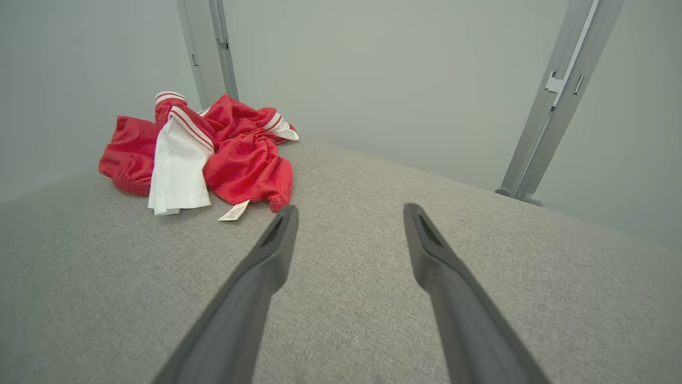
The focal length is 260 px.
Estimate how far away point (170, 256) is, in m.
0.252
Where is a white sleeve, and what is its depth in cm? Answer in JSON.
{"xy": [178, 192], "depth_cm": 28.9}
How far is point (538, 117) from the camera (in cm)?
53.0
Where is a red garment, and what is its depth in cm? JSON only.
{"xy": [247, 172], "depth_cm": 33.3}
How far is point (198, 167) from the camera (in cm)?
30.9
